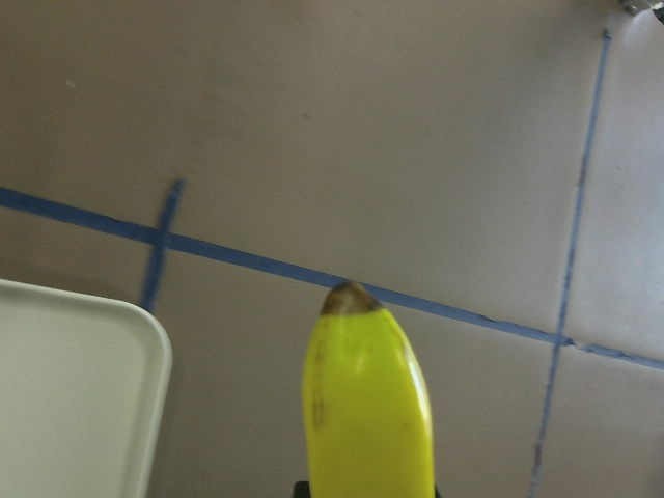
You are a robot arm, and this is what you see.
the point at (43, 148) camera range ... 267 mm
the point at (326, 61) camera range ... 352 mm
the point at (26, 341) camera range ... 264 mm
the point at (327, 237) camera range ... 359 mm
the point at (304, 231) camera range ... 349 mm
the point at (361, 121) camera range ... 369 mm
the point at (145, 368) range from camera ... 294 mm
